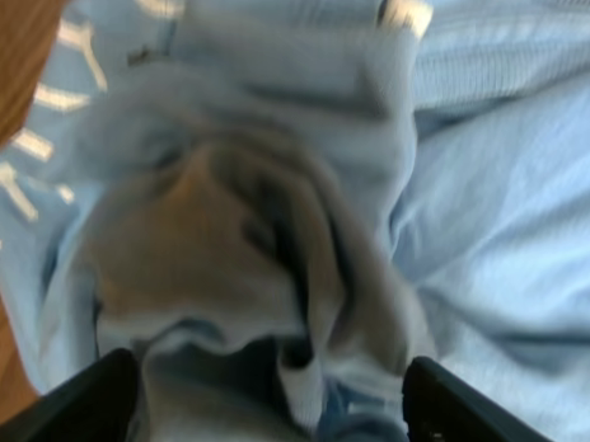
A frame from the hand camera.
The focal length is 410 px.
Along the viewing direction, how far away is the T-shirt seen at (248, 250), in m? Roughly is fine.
0.10 m
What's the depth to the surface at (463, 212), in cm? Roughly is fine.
12 cm
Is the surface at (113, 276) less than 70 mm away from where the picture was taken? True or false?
false
